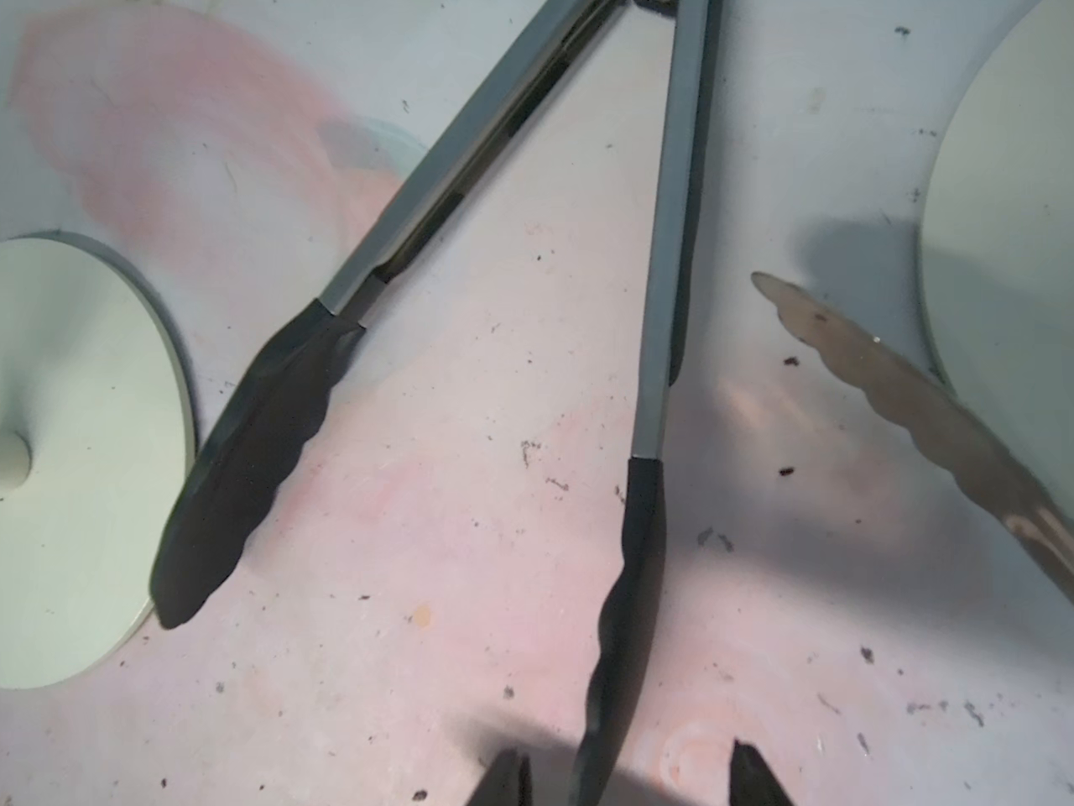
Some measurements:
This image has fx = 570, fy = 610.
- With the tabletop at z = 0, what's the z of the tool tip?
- To bring its tips level with the tabletop, the hand must descend 6cm.
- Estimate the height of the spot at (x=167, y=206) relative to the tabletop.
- The spot at (x=167, y=206) is 0cm above the tabletop.
